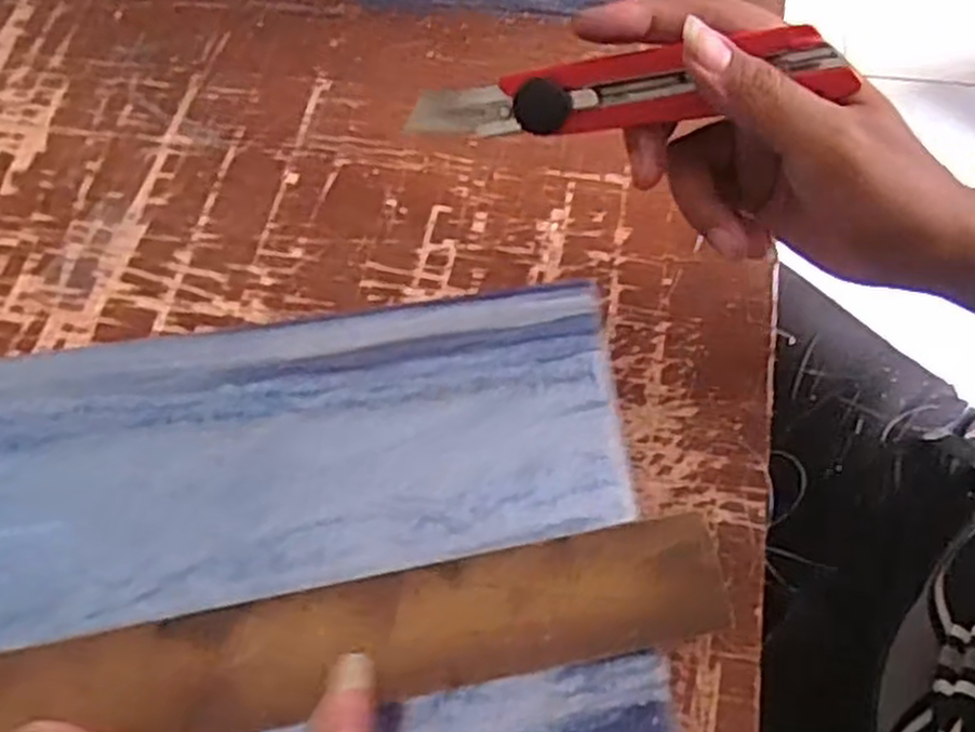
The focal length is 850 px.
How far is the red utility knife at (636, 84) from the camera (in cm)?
32.8
